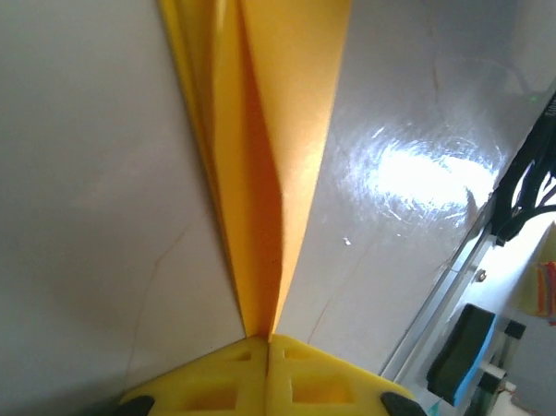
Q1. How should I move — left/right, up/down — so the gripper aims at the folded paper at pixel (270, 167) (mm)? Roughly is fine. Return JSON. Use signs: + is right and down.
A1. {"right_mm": 0, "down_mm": -52}

